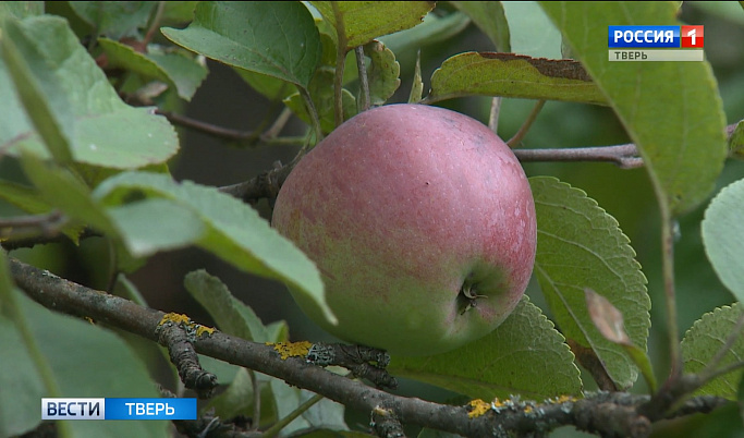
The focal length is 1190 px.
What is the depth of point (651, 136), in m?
0.308
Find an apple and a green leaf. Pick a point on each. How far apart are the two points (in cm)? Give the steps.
Apple: pixel (412, 229), depth: about 34.7 cm
Green leaf: pixel (224, 229), depth: about 25.5 cm
Offset across the image: about 4.3 cm
Depth offset = 34.7 - 25.5 = 9.2 cm
Distance = sqrt(offset across the image^2 + depth offset^2) = sqrt(4.3^2 + 9.2^2) = 10.2 cm
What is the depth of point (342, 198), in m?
0.355
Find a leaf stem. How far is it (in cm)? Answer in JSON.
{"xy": [670, 287], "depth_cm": 29.8}
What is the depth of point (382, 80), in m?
0.420
